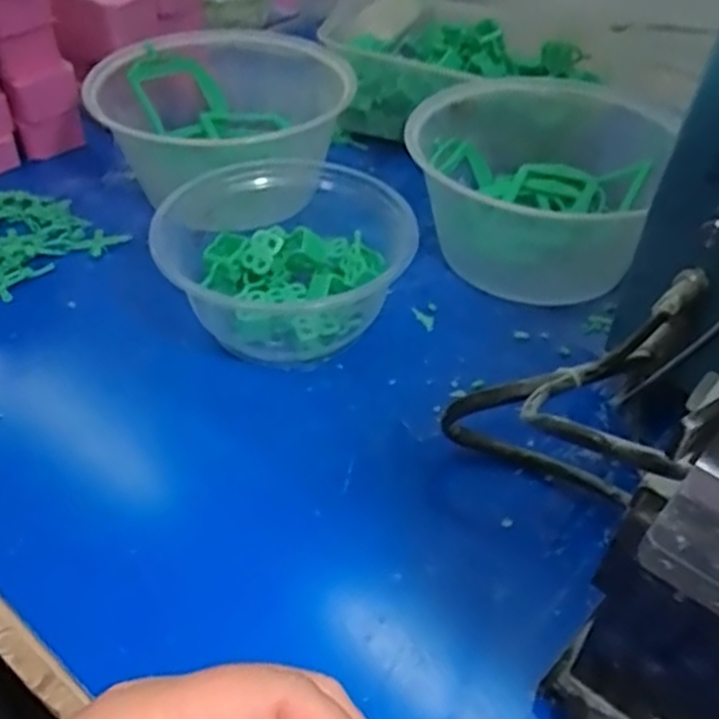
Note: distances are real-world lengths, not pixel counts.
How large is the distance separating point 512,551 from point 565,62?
0.426 meters

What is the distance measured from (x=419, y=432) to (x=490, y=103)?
243 mm

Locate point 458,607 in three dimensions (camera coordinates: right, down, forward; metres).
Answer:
(0.040, 0.100, 0.305)

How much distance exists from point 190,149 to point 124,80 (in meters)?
0.117

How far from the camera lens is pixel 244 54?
549mm

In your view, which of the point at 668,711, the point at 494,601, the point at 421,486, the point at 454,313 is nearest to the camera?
the point at 668,711

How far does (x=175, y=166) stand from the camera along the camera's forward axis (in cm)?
44.2

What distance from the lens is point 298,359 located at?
403mm

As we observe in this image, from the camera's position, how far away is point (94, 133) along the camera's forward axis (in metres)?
0.559

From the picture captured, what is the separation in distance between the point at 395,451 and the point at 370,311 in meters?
0.080

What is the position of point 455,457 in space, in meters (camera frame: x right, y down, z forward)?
(0.046, 0.047, 0.363)

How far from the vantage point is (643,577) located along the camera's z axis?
0.212 m

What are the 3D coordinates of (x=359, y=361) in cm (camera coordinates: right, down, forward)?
(0.0, 0.1, 40.7)

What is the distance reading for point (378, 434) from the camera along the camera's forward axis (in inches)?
14.60

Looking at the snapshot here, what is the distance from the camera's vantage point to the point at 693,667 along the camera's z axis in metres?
0.220

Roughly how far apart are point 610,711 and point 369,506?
0.413ft

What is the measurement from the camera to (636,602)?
0.714ft

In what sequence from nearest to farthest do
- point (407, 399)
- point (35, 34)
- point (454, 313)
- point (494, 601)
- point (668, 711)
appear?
point (668, 711) → point (494, 601) → point (407, 399) → point (454, 313) → point (35, 34)

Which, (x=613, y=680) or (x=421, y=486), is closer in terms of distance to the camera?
(x=613, y=680)

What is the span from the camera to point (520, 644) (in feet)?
0.965

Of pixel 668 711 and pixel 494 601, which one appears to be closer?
pixel 668 711

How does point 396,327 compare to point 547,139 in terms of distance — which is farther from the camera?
point 547,139
